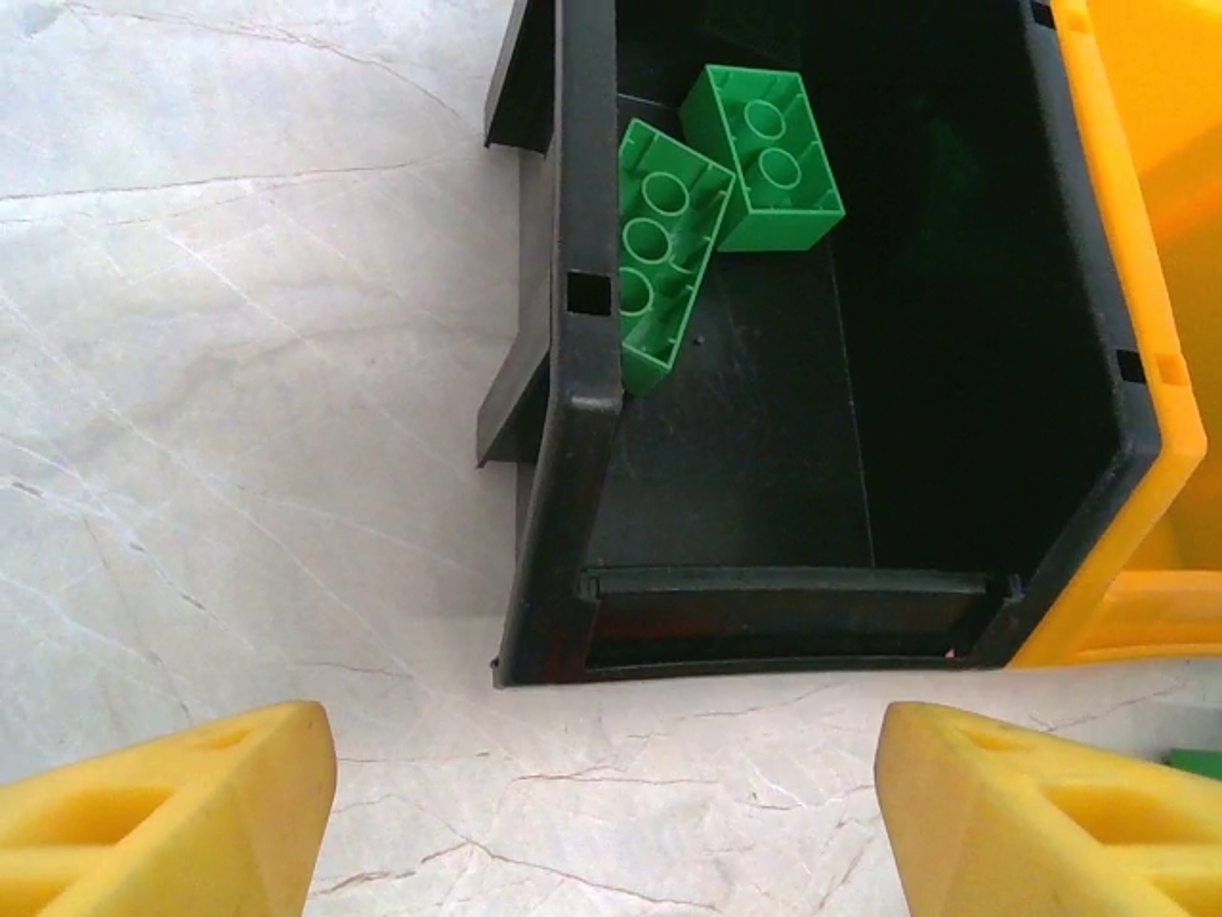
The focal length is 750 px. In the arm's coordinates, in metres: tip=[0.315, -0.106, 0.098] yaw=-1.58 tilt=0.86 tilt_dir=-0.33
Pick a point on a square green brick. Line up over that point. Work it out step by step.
Square green brick: at (749, 119)
Spot straight below the gripper: (478, 740)
Gap right in the image ≈ 0.062 m
Gap up in the image ≈ 0.165 m
Image right, in the arm's axes = (cos(yaw), sin(yaw)) = (cos(-1.58), sin(-1.58)) = (-0.009, -1.000)
Image up, in the arm's axes = (-sin(yaw), cos(yaw)) = (1.000, -0.009)
Move = gap right × image right + gap up × image up = 0.062 × (-0.009, -1.000) + 0.165 × (1.000, -0.009) = (0.164, -0.063) m
Goal = tip + move = (0.315, -0.106) + (0.164, -0.063) = (0.479, -0.169) m
Length of the move = √(0.164² + (-0.063)²) = 0.176 m
Lined up to begin with (within 0.02 m)? 0.176 ≥ 0.02, so no
